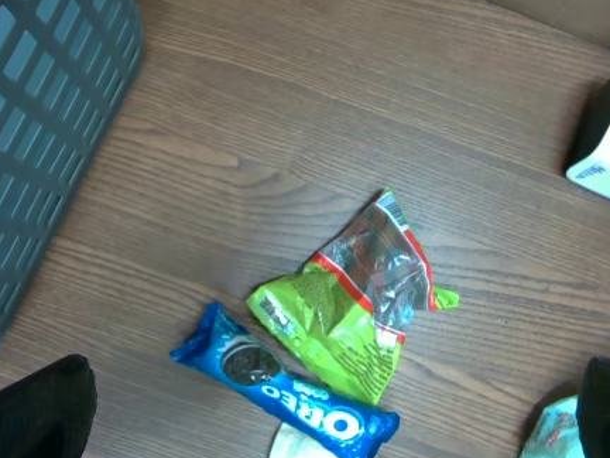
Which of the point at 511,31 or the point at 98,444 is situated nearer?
the point at 98,444

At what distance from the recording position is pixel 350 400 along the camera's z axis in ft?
1.27

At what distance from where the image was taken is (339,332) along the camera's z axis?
383 mm

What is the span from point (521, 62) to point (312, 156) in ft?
0.81

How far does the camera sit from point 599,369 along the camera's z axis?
0.272 feet

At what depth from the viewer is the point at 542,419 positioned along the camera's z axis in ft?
1.37

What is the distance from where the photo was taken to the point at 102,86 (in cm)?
35.8

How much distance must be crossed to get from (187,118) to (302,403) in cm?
27.8

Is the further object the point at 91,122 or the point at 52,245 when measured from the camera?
the point at 52,245

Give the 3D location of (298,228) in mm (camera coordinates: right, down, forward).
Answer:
(-5, -1, 433)

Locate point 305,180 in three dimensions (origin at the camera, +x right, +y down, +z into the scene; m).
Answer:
(0.001, -0.047, 0.439)

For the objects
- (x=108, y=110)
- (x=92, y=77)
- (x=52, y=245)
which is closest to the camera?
(x=92, y=77)

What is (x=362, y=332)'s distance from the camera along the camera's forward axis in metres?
0.38

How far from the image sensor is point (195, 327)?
0.42m

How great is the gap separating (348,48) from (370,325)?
0.895 feet

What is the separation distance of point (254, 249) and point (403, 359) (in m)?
0.17

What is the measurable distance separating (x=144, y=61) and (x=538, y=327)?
0.46m

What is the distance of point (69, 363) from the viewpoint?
91mm

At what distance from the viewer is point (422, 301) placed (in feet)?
1.33

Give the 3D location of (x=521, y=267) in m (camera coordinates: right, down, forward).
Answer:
(0.214, 0.038, 0.441)

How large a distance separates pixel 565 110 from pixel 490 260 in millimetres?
182

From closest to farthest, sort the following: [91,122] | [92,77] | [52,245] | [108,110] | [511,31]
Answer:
[92,77]
[91,122]
[108,110]
[52,245]
[511,31]

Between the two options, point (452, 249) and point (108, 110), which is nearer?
point (108, 110)
